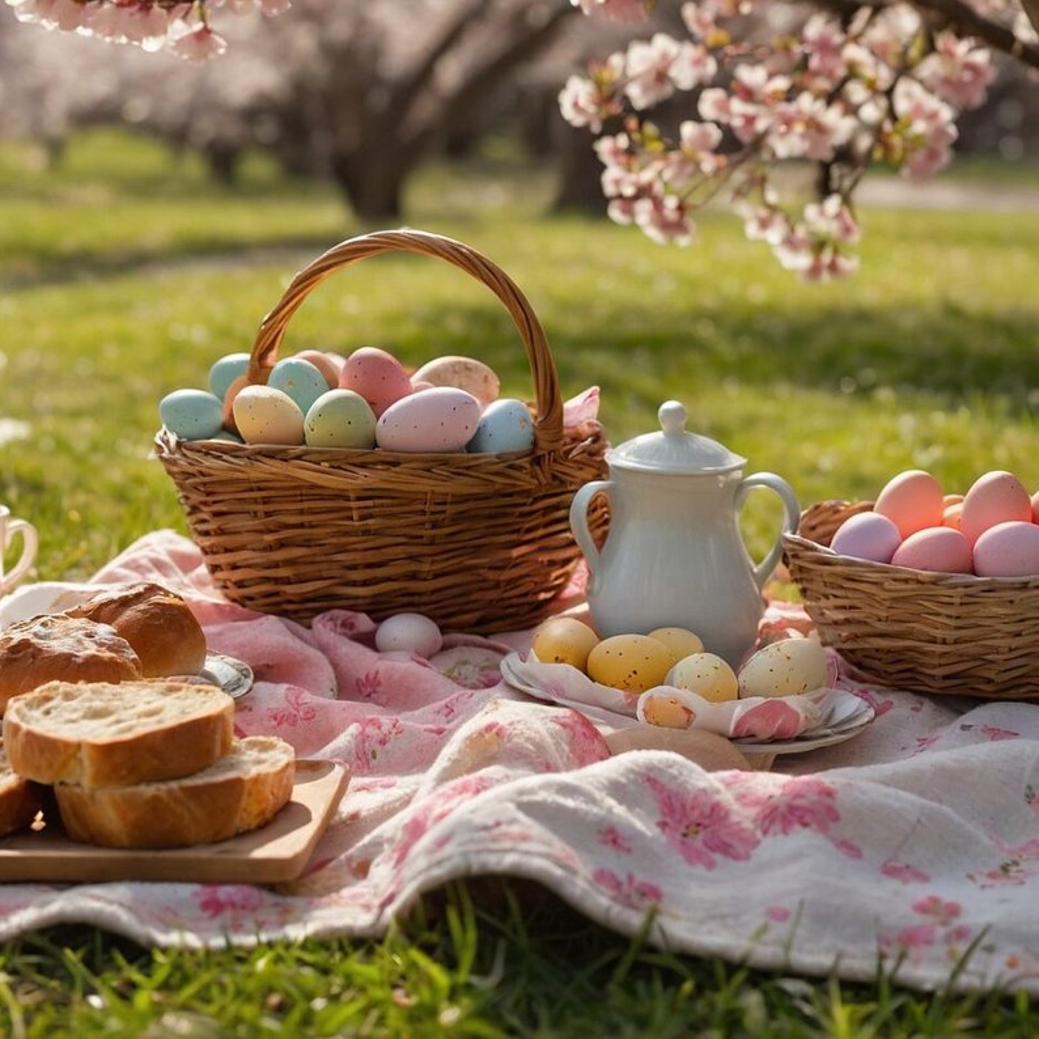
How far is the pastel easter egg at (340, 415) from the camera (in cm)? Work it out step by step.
Edges: (303, 420), (377, 420)
Physical size ≈ 14.6 cm
Apparent size = 377 - 303 = 74 px
Focal length ≈ 1790 px
Distance from the camera = focal length × physical size / apparent size = 1790 × 14.6 / 74 = 353.2 cm
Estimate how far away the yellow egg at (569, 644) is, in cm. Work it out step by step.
Edges: (536, 629), (600, 642)
Physical size ≈ 11.8 cm
Apparent size = √((600 - 536)² + (642 - 629)²) = 65 px
Distance from the camera = focal length × physical size / apparent size = 1790 × 11.8 / 65 = 325.0 cm
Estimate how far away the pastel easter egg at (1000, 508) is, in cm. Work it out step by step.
Edges: (959, 523), (1029, 496)
Physical size ≈ 14.1 cm
Apparent size = √((1029 - 959)² + (523 - 496)²) = 75 px
Distance from the camera = focal length × physical size / apparent size = 1790 × 14.1 / 75 = 336.5 cm
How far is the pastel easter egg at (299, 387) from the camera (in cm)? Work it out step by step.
Edges: (277, 362), (319, 397)
Physical size ≈ 11.4 cm
Apparent size = √((319 - 277)² + (397 - 362)²) = 55 px
Distance from the camera = focal length × physical size / apparent size = 1790 × 11.4 / 55 = 371.0 cm
